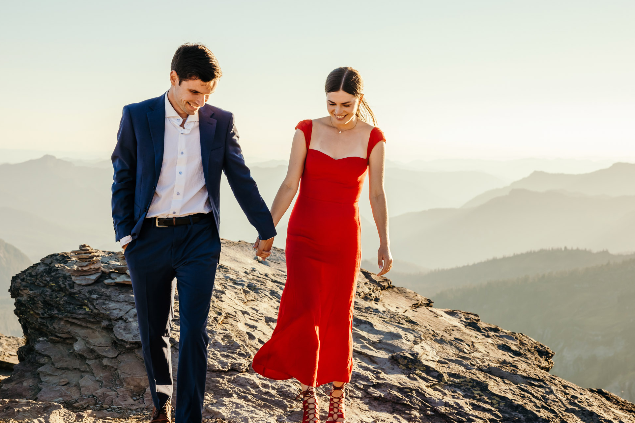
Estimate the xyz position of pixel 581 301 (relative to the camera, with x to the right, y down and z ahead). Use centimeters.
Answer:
(1547, 532, 2958)

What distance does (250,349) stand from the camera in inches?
175

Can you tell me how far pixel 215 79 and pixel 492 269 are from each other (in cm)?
5780

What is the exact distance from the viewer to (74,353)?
4.34m

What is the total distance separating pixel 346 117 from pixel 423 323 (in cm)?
371

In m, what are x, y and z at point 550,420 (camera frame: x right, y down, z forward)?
(2.06, 1.85, 4.41)

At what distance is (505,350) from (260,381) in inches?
140

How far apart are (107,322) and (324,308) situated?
209 cm

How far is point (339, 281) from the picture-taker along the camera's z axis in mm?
3598

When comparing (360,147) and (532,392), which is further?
(532,392)

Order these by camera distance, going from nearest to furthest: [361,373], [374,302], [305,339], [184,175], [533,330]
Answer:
[184,175]
[305,339]
[361,373]
[374,302]
[533,330]

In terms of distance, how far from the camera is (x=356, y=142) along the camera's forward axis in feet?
11.8

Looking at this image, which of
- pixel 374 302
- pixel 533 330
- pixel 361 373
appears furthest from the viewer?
pixel 533 330

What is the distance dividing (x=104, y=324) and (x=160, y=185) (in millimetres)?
2226

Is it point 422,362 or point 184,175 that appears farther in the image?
point 422,362

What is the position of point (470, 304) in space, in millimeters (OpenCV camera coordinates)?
(11991, 7286, 39413)

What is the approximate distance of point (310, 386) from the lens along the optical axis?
341 cm

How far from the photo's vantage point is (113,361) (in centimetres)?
412

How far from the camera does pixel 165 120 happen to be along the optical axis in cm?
281

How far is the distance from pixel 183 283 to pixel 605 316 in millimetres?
27672

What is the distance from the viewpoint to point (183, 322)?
2761 millimetres

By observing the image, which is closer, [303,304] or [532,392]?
[303,304]

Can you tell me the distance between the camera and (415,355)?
16.8 ft
